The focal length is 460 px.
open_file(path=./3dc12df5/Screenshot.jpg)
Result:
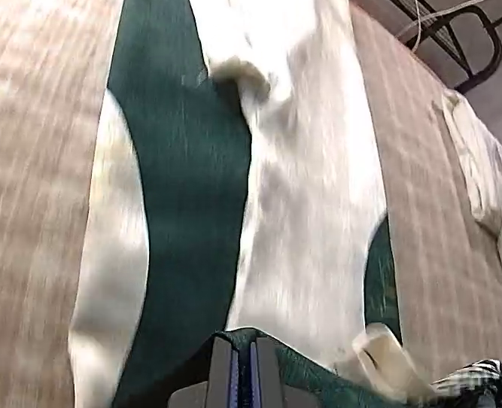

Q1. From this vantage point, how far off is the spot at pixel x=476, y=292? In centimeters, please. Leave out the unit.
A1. 44.2

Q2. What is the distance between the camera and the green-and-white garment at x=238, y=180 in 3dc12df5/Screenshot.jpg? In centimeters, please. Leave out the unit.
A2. 27.6

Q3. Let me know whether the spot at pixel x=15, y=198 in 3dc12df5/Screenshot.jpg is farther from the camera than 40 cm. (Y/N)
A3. N.

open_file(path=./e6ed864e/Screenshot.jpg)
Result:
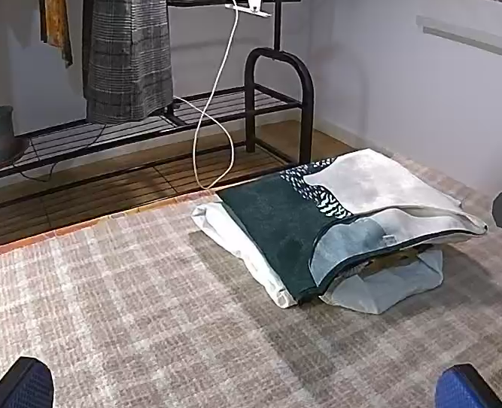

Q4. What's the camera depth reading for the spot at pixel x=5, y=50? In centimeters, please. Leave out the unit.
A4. 122.5

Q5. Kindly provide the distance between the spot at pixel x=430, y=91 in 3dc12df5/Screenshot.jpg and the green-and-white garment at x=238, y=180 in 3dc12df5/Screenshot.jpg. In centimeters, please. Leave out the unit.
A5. 44.2

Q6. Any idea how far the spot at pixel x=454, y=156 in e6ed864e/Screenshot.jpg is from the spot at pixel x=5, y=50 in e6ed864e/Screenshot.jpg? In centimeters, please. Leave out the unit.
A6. 138.1

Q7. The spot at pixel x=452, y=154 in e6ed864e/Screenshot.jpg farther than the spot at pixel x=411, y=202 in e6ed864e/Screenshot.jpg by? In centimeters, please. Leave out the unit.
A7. 74.4

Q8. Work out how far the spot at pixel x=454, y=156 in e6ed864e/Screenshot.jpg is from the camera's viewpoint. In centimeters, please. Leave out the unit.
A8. 127.6

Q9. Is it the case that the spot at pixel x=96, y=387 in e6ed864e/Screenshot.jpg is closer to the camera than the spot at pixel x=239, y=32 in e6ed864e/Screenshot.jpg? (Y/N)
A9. Y.

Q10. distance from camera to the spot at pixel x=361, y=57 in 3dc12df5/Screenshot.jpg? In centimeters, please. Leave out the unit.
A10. 49.5

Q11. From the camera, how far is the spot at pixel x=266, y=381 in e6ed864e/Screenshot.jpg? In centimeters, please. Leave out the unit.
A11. 36.3

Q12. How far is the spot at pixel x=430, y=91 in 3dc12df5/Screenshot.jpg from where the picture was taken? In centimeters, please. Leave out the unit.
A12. 60.5

